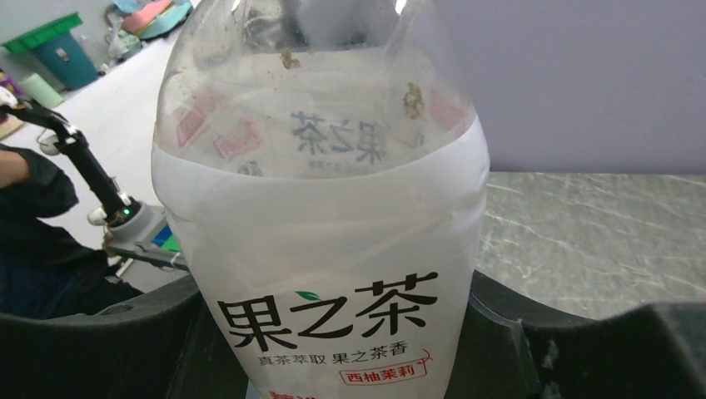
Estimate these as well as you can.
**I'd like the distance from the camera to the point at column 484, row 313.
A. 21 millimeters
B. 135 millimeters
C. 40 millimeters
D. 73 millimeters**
D. 73 millimeters

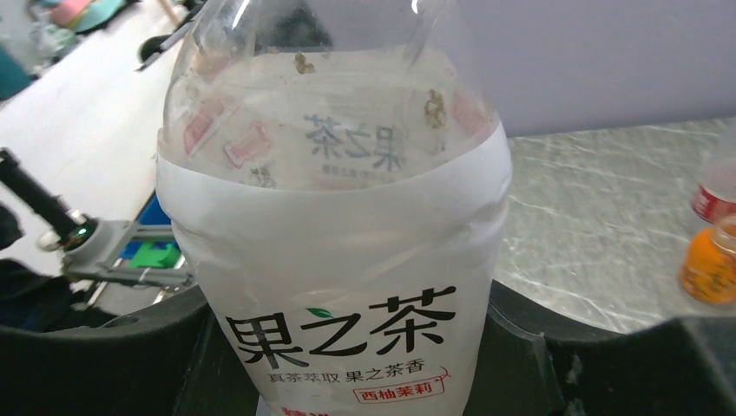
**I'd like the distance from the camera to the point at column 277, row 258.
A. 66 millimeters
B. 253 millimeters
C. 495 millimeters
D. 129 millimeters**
A. 66 millimeters

